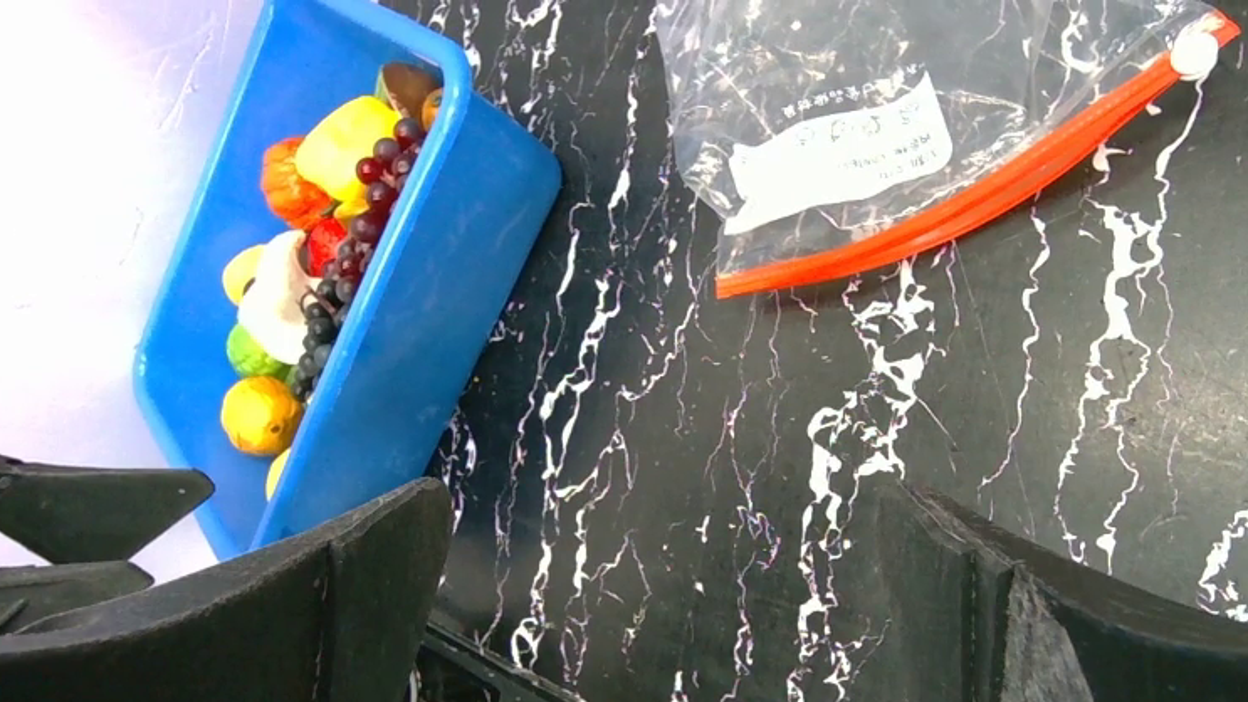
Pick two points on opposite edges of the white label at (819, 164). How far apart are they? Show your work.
Physical size ≈ 10.4 cm
Edge pixels: (740, 194), (943, 118)
Size in pixels = √((943 − 740)² + (194 − 118)²) = 217 px
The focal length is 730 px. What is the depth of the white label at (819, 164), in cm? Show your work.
Depth = focal length × physical size / size in pixels = 730 × 10.4 / 217 = 35.0 cm
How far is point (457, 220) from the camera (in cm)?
47.3
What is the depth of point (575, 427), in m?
0.507
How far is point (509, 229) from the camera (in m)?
0.517
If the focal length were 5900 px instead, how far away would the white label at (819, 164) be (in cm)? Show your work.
Depth = focal length × physical size / size in pixels = 5900 × 10.4 / 217 = 282.8 cm
